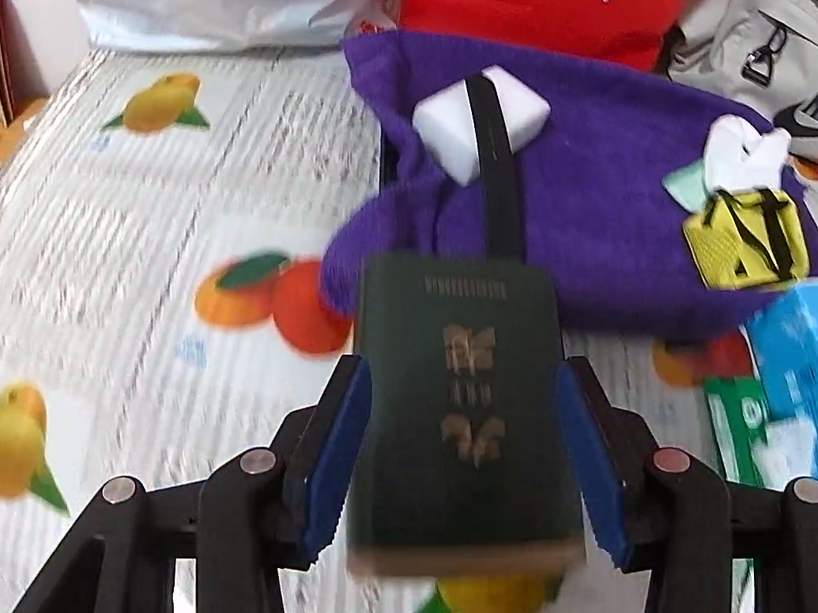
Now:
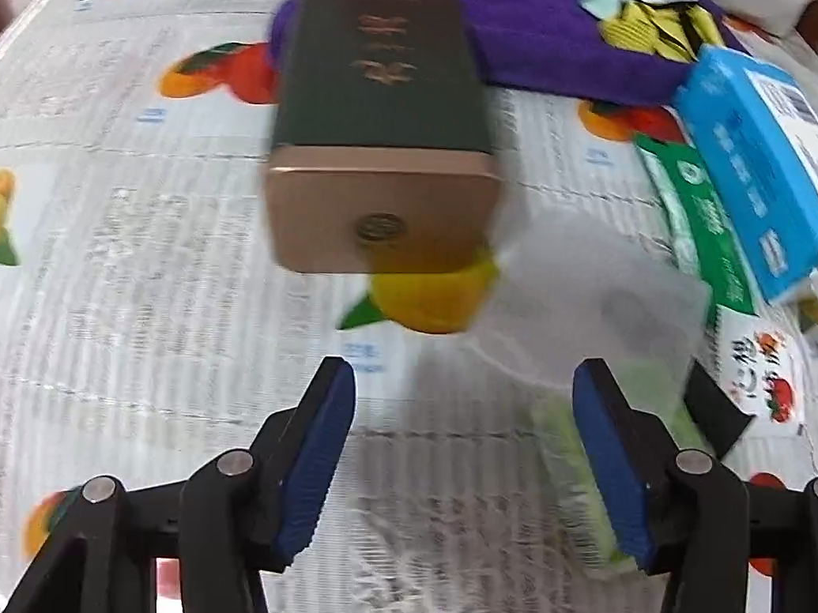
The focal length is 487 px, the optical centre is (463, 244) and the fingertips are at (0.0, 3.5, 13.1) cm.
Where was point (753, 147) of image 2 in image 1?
out of view
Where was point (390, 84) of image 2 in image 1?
[478, 464]
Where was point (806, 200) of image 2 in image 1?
out of view
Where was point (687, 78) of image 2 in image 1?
[767, 307]
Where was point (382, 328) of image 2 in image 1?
out of view
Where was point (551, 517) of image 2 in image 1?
out of view
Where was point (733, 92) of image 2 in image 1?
[813, 346]
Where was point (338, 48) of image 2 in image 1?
[423, 394]
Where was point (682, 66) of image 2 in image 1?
[765, 293]
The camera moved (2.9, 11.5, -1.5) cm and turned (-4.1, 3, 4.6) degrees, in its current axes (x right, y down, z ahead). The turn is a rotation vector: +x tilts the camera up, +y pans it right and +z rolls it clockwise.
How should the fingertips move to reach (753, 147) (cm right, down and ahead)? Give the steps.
Match in image 1: out of view, so can't triangulate
Depth by eye ≈ 23.5 cm
Right of the camera ≈ 16.3 cm
Down from the camera ≈ -5.5 cm
Offset = (right, down, depth) - fingertips = (16.3, -5.5, 23.5) - (0.0, 3.5, 13.1) = (16.3, -9.0, 10.4) cm
Between the fingers? no
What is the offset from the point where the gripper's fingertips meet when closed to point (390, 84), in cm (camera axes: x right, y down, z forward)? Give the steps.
Match in image 1: (478, 464)
Lens distortion: large, but it mostly cancels out here
Without the rotation = (478, 464) rotated by (4.1, -3, -4.6) degrees = (468, 422)
Disparity in y = 422 - 84 = 338 px
Pixels from centre = 422 - 244 = 178 px
Depth = (focal length * move down - pixels from centre * move ahead) / disparity = (487 * 11.5 - 178 * (-1.5)) / 338 = (5600.5 - (-267)) / 338 = 5867.5 / 338 = 17.4 cm
Right of the camera ≈ -2.7 cm
Down from the camera ≈ -6.0 cm
Offset = (right, down, depth) - fingertips = (-2.7, -6.0, 17.4) - (0.0, 3.5, 13.1) = (-2.7, -9.5, 4.3) cm
Between the fingers? no
